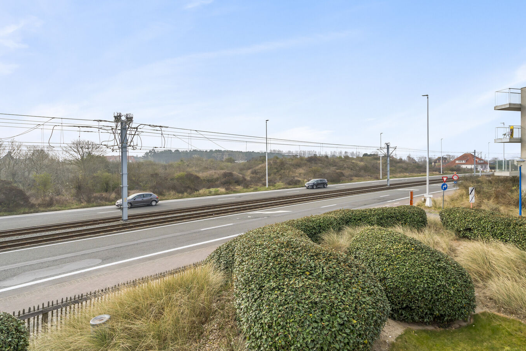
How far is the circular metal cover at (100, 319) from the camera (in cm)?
412.5
